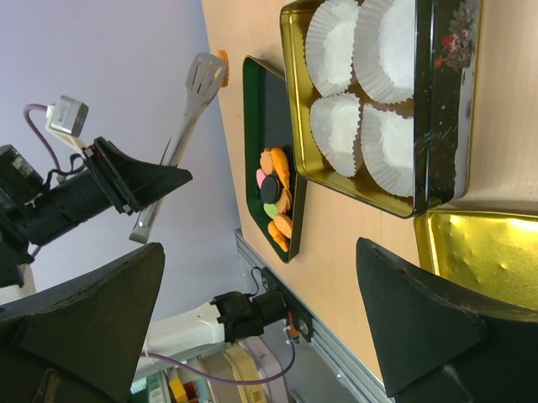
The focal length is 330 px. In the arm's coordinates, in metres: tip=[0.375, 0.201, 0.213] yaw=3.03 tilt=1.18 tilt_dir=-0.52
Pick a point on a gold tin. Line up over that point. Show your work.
Gold tin: pixel (484, 252)
Spot straight below the gripper: (519, 175)
Error right in the picture: about -0.005 m
Error up in the picture: about -0.066 m
Picture right, in the arm's axes = (cos(yaw), sin(yaw)) = (cos(3.03), sin(3.03)) = (-0.994, 0.111)
Picture up, in the arm's axes = (-sin(yaw), cos(yaw)) = (-0.111, -0.994)
Move = error right * picture right + error up * picture up = -0.005 * (-0.994, 0.111) + (-0.066) * (-0.111, -0.994) = (0.012, 0.065) m
New position = tip + move = (0.375, 0.201) + (0.012, 0.065) = (0.387, 0.266) m
Length of the move = sqrt(0.012^2 + 0.065^2) = 0.066 m
Lined up before moving (within 0.02 m)? 0.066 >= 0.02, so no
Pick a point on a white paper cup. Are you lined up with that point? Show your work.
White paper cup: pixel (383, 48)
Spot straight below the gripper: (519, 175)
Error right in the picture: about -0.122 m
Error up in the picture: about 0.070 m
Picture right, in the arm's axes = (cos(yaw), sin(yaw)) = (cos(3.03), sin(3.03)) = (-0.994, 0.111)
Picture up, in the arm's axes = (-sin(yaw), cos(yaw)) = (-0.111, -0.994)
Move = error right * picture right + error up * picture up = -0.122 * (-0.994, 0.111) + 0.070 * (-0.111, -0.994) = (0.113, -0.083) m
New position = tip + move = (0.375, 0.201) + (0.113, -0.083) = (0.488, 0.118) m
Length of the move = sqrt(0.113^2 + (-0.083)^2) = 0.140 m
Lined up (within 0.02 m)? 0.140 >= 0.02, so no
